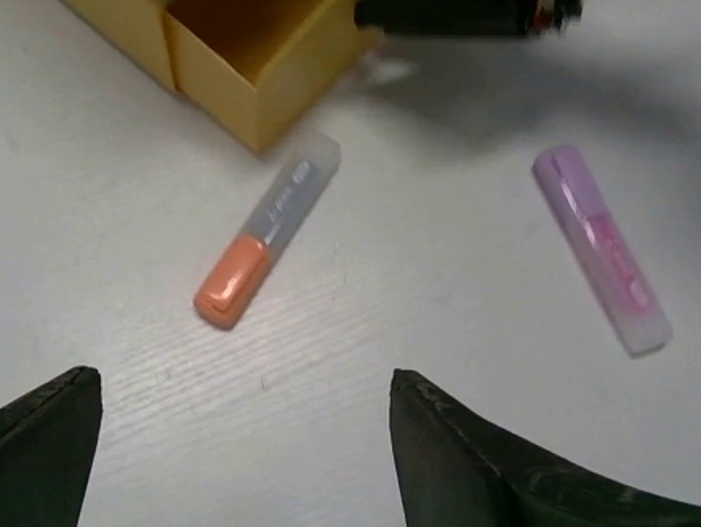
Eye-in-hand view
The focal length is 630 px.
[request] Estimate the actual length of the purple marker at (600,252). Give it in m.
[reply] around 0.118 m
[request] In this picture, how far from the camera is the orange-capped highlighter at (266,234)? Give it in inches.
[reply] around 12.7 in
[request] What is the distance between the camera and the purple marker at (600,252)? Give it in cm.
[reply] around 32.5 cm
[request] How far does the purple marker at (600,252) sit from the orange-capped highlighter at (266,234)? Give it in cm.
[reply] around 17.5 cm
